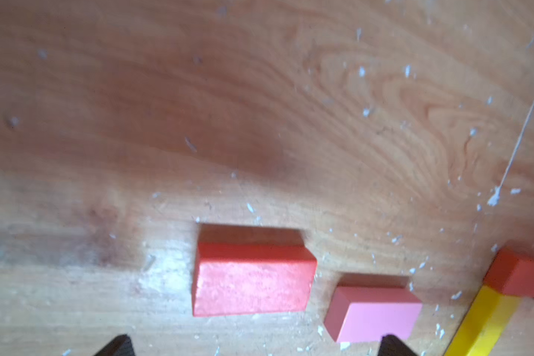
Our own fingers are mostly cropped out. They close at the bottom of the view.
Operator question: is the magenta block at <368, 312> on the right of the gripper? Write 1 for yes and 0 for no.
1

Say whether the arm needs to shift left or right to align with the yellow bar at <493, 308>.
Hmm, right.

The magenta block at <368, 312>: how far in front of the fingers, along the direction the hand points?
Close to 4.5 centimetres.

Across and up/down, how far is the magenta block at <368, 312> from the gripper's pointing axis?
Move the gripper 6.9 centimetres right and 3.4 centimetres down.

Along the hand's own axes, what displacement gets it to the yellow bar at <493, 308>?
The hand-frame displacement from the fingertips to the yellow bar at <493, 308> is 18.7 centimetres right, 6.8 centimetres down and 7.9 centimetres forward.

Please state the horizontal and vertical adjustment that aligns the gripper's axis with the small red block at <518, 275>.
Move 20.0 centimetres right and 4.2 centimetres down.

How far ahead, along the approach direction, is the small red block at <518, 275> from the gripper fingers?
I'd say 8.5 centimetres.

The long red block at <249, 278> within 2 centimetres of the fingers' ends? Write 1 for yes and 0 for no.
0

